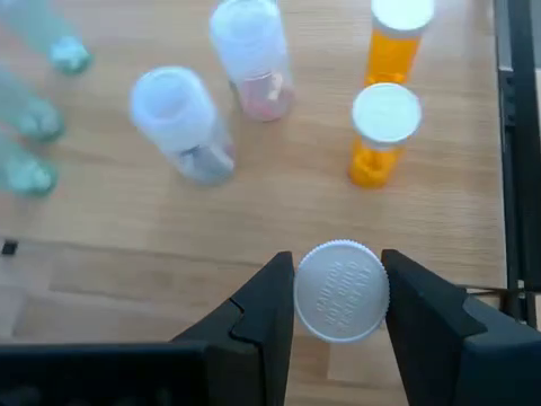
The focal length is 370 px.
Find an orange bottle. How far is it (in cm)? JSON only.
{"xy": [387, 107], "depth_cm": 14.1}
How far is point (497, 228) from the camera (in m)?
0.186
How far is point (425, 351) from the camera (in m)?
0.072
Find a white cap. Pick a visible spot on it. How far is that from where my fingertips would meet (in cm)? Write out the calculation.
Where the fingertips would meet: at (341, 266), depth ≈ 10.9 cm
White cap: at (342, 281), depth ≈ 9.4 cm
Ahead = object depth - fingertip depth = 9.4 - 10.9 = -1.5 cm
Right of the fingertips ≈ -0.1 cm
Down from the fingertips ≈ 0.1 cm
Straight-line distance = √(ahead² + right² + down²) = √((-1.5)² + (-0.1)² + 0.1²) = 1.5 cm
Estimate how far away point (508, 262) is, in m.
0.180
